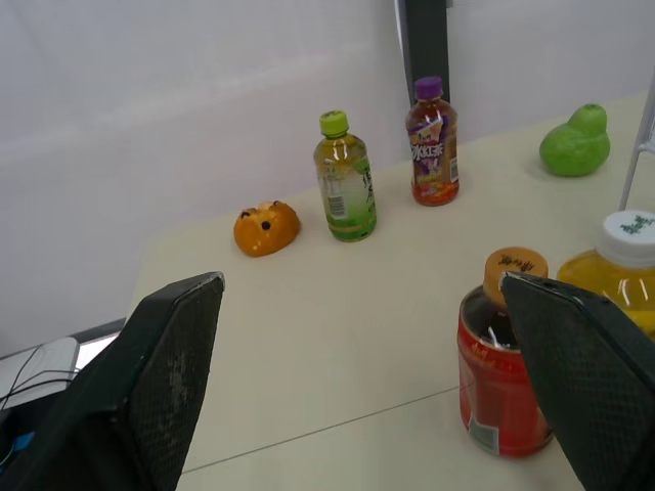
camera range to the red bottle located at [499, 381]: 8.5 inches
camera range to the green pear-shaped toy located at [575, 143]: 19.3 inches
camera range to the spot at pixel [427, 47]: 27.0 inches
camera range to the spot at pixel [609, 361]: 2.6 inches
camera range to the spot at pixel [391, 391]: 13.2 inches
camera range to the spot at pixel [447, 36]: 27.2 inches
